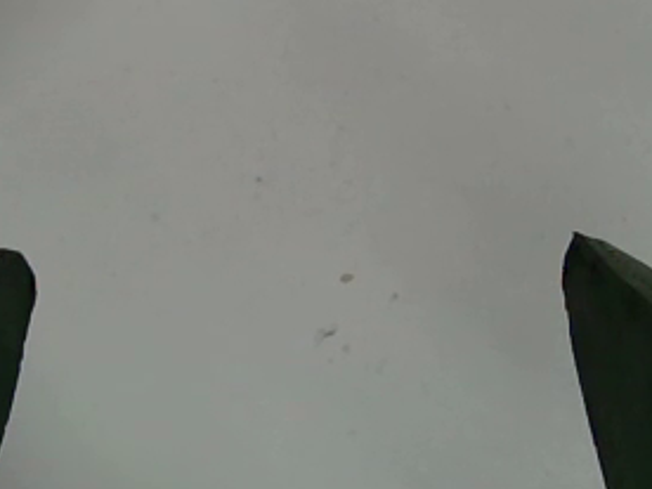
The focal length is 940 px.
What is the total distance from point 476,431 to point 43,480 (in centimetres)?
19.7

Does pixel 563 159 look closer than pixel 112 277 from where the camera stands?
Yes

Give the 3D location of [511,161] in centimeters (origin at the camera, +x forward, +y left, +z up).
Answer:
(43.5, -8.7, 3.9)

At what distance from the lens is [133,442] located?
432mm

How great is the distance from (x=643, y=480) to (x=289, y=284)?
329 millimetres

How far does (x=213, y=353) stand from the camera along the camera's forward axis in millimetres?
438

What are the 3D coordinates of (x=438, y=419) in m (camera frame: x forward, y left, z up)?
(0.402, -0.047, -0.072)

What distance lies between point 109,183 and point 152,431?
0.434 ft

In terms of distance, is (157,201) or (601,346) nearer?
(601,346)

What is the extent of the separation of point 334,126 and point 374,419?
146mm

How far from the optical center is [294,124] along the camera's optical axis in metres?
0.472

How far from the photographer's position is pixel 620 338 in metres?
0.124

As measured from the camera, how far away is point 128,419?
17.20 inches

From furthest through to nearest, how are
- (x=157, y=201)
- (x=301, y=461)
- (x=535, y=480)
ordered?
(x=157, y=201), (x=301, y=461), (x=535, y=480)

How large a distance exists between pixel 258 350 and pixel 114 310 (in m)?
0.078

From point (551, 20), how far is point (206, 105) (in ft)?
0.599

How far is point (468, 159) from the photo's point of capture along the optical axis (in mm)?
441

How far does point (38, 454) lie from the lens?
0.442m

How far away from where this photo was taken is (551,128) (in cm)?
43.6

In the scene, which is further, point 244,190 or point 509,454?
point 244,190

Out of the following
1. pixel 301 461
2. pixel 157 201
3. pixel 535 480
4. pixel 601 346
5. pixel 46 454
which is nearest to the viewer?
pixel 601 346

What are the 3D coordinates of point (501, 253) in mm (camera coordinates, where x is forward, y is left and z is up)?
(421, -79, -4)

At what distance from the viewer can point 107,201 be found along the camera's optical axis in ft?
1.582
